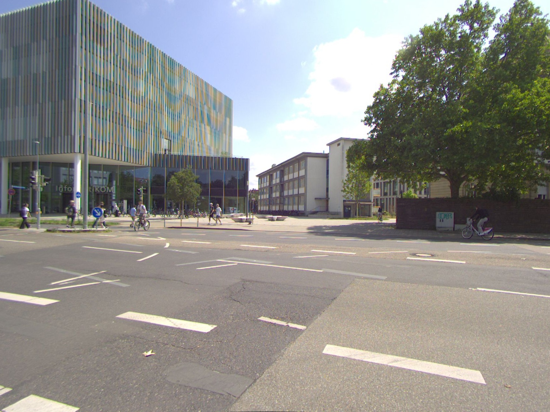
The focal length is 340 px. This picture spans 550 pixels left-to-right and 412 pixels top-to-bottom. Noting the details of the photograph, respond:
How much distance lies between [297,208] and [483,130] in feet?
142

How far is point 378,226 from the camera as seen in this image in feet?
84.7

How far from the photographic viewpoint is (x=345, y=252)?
1021 centimetres

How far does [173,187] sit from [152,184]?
69.2ft

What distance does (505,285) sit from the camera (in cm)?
643

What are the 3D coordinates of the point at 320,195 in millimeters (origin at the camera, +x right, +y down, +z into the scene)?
(8245, -1882, 61294)

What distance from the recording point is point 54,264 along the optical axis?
24.8 ft

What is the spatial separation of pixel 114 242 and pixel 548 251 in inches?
563

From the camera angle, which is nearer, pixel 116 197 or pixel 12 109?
pixel 12 109

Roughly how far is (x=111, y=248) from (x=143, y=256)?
2.17m

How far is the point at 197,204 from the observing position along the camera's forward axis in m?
59.3

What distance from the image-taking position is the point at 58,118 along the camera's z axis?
44.6 m

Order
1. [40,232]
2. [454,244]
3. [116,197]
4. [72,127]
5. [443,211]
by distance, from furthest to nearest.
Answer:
1. [116,197]
2. [72,127]
3. [443,211]
4. [40,232]
5. [454,244]

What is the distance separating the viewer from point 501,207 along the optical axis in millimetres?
24700

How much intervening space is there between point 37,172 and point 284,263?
19467 millimetres

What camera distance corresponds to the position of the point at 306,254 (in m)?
9.56

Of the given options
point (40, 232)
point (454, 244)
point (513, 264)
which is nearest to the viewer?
point (513, 264)

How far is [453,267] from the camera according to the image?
809 cm

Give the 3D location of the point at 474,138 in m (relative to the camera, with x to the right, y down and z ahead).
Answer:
(11.50, -3.73, 19.76)

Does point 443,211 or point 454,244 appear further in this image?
point 443,211

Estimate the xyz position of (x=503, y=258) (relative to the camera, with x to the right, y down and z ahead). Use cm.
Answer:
(630, 140, 946)

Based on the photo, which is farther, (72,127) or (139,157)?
(139,157)

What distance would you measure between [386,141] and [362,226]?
6.29 m
